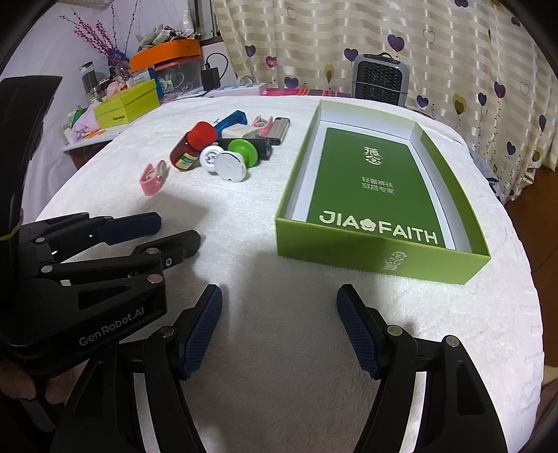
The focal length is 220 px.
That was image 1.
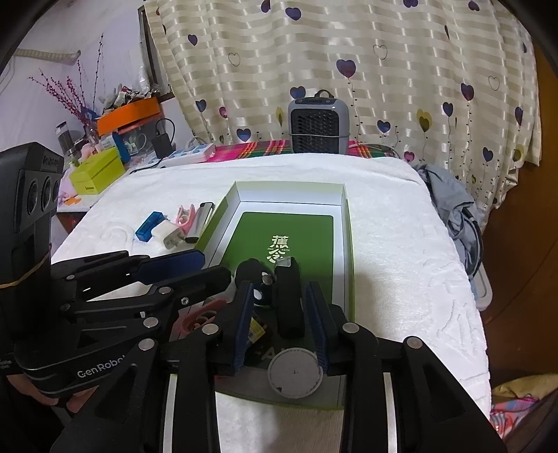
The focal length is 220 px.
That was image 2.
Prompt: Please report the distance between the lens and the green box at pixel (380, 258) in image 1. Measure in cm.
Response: 11.4cm or so.

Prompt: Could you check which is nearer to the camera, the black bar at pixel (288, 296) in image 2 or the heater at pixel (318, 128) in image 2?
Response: The nearer one is the black bar.

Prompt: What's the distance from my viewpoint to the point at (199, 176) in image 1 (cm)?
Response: Around 20.9cm.

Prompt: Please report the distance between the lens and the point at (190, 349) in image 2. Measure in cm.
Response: Close to 6.4cm.

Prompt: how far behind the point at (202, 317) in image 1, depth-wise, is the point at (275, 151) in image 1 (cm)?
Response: Close to 14.8cm.

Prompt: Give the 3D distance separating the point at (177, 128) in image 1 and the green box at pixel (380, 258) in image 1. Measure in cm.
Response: Just about 36.0cm.

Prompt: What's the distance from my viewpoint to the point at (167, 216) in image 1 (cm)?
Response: Roughly 17.4cm from the viewpoint.

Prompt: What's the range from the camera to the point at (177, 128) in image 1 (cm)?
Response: The camera is 30.8cm from the point at (177, 128) in image 1.

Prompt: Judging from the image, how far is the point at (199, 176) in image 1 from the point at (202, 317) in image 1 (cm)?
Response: My estimate is 16.5cm.

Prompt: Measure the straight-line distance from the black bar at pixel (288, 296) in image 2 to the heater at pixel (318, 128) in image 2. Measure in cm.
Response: Roughly 31.3cm in a straight line.

